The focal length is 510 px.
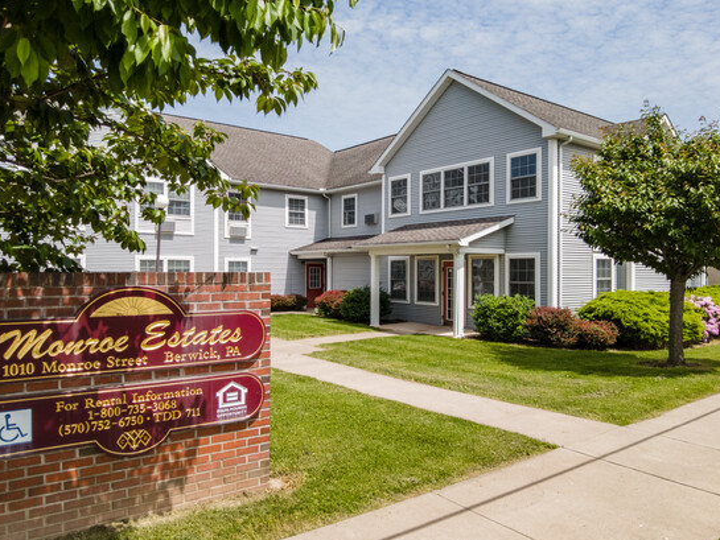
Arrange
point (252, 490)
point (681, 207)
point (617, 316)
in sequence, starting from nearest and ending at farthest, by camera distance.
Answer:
point (252, 490) < point (681, 207) < point (617, 316)

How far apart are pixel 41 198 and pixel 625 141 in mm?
11819

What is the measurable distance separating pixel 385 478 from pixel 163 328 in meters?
2.64

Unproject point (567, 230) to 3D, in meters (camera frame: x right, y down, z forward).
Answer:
(5.85, -1.12, 14.58)

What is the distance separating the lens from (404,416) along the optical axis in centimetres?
722

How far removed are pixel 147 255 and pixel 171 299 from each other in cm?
1756

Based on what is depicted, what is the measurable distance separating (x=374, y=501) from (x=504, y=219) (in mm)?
13123

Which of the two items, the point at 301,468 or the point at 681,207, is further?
the point at 681,207

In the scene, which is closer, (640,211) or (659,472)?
(659,472)

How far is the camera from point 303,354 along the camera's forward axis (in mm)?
12599

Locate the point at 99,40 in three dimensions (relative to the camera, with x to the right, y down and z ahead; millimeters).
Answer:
(-1227, -1083, 2393)

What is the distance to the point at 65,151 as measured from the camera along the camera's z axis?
218 inches

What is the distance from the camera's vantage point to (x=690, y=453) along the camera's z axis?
19.8 feet

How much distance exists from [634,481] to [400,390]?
426 cm

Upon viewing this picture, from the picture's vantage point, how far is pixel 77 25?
7.59 feet

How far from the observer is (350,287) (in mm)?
23192

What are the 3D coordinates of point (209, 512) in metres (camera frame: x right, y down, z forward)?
(-1.31, 2.12, 4.40)

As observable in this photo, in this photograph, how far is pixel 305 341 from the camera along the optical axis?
588 inches

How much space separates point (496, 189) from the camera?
16.9m

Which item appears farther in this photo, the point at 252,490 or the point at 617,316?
the point at 617,316

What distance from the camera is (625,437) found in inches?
258

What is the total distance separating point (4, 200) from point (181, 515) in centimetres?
336

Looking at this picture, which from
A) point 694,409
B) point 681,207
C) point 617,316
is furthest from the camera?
point 617,316
